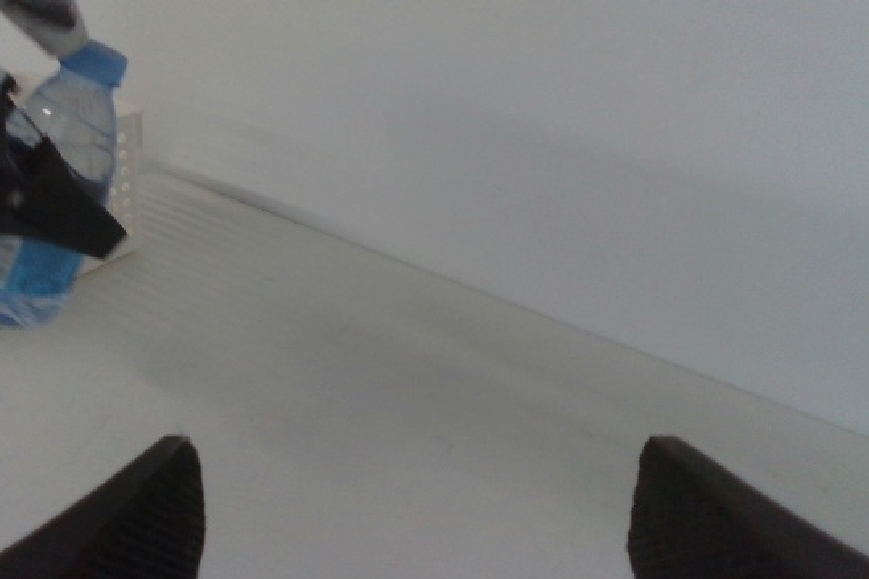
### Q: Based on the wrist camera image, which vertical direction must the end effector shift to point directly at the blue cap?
Camera frame says up.

